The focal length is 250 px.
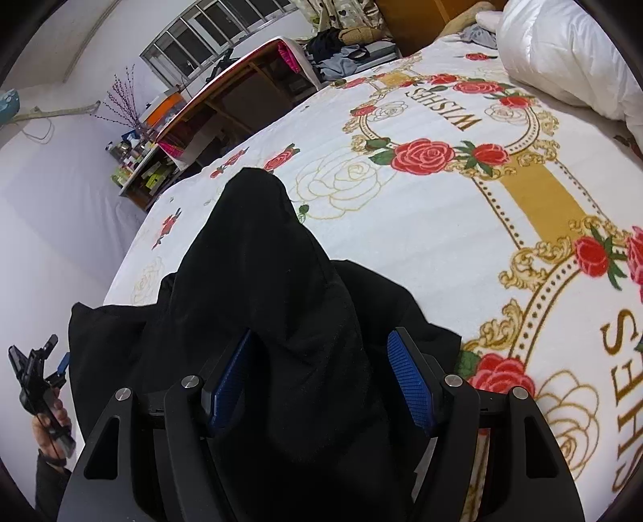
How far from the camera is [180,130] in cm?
105.4

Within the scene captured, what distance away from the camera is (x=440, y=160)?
0.936 ft

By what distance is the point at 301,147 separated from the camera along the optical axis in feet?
1.735

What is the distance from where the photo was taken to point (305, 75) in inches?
32.32

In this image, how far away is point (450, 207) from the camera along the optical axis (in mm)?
242

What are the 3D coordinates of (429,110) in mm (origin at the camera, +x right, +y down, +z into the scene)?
(208, -303, 366)

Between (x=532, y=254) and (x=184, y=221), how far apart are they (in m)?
0.823

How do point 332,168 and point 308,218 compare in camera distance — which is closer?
point 308,218

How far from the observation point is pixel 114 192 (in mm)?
1313

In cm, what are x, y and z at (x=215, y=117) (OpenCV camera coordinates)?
(-74.5, -108.9, 140.4)

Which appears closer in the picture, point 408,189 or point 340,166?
point 408,189

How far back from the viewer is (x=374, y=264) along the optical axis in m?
0.255

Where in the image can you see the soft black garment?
[281,321]

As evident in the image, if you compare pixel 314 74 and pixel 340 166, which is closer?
pixel 340 166

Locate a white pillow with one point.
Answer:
[571, 52]

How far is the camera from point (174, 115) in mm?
1287

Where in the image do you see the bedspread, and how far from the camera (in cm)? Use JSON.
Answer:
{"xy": [442, 241], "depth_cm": 22.8}

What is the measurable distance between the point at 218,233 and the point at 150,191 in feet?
6.293

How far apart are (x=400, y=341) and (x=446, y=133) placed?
360mm

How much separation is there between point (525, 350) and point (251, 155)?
2.606ft
